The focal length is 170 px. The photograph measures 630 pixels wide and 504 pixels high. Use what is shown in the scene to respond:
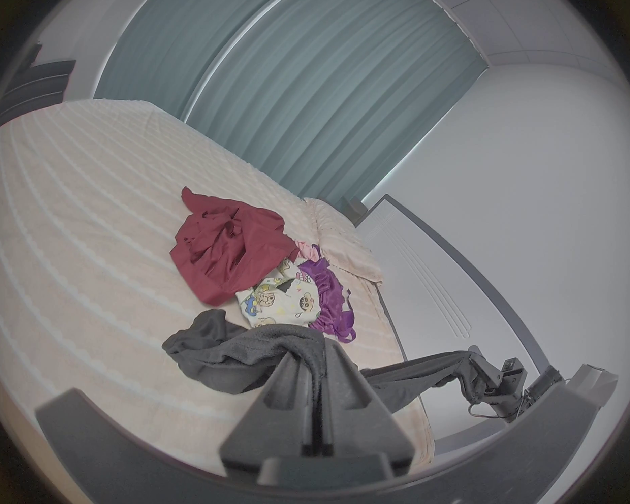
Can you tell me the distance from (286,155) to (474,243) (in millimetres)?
1461

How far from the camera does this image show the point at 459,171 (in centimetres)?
81.9

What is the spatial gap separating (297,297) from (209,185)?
0.558 m

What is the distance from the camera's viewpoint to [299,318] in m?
0.359

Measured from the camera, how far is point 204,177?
610 millimetres

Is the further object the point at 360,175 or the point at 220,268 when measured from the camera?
the point at 360,175

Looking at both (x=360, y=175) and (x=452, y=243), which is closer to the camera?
(x=452, y=243)

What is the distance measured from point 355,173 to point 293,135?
65.1 cm

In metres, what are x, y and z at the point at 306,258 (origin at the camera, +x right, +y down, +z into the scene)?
(-0.030, 0.021, 0.584)

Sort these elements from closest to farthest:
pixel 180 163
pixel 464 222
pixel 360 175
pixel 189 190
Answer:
pixel 189 190 → pixel 180 163 → pixel 464 222 → pixel 360 175

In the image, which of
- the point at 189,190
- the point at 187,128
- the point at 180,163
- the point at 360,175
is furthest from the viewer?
the point at 360,175

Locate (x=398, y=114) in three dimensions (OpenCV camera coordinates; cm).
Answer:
(72.9, -120.6, 119.6)

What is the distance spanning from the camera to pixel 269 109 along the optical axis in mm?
1142

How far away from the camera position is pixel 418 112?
3.842ft

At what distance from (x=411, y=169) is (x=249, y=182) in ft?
4.059

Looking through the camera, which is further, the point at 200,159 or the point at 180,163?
the point at 200,159

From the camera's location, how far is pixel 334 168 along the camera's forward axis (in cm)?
149.2

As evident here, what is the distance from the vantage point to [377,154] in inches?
55.78

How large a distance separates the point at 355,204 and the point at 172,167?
1427mm

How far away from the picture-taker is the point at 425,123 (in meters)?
1.224

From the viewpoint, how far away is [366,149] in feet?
4.561

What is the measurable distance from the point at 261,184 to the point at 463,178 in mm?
1194

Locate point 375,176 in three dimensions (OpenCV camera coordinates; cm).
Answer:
(57.5, -72.3, 154.1)
